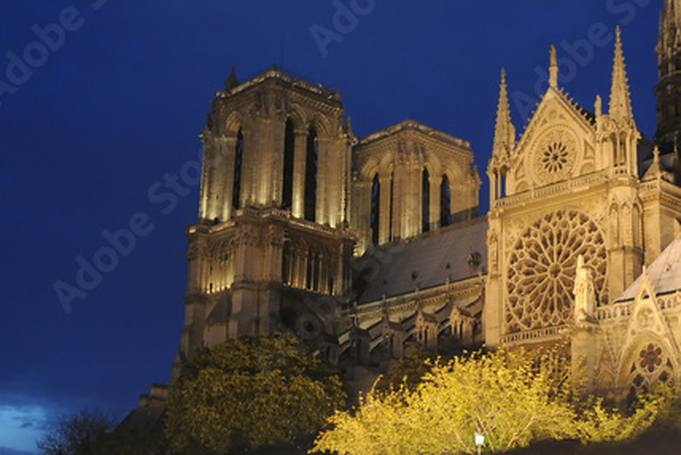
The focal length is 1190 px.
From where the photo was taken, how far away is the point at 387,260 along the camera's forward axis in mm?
71659

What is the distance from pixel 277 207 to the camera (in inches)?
2751

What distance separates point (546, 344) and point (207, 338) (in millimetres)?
30517

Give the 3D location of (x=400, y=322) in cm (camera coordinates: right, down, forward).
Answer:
(308, 488, 6111)

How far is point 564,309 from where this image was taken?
4354 centimetres

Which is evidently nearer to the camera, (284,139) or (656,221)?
(656,221)

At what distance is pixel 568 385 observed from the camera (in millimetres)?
33967

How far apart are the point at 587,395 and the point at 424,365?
7.90m

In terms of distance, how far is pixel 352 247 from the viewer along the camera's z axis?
73164mm

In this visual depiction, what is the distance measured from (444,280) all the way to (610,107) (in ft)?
63.9

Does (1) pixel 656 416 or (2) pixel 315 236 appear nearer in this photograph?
(1) pixel 656 416

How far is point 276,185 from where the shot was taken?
232 feet

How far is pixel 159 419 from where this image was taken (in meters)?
60.9

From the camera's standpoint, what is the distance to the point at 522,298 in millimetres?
45363

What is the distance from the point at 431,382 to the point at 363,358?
57.4 ft

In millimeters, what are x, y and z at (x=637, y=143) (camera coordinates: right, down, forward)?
(11117, -3162, 43781)

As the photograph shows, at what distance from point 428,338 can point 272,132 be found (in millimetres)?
22750

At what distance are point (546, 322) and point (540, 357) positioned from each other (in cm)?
446

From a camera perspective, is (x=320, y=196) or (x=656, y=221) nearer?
(x=656, y=221)

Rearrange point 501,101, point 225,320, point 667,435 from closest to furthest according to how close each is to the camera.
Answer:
1. point 667,435
2. point 501,101
3. point 225,320

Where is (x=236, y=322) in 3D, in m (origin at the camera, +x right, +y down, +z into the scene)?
(-5.59, 5.18, 65.67)

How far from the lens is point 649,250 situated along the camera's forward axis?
41734 millimetres

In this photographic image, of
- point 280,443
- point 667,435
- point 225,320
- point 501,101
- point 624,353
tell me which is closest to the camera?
point 667,435
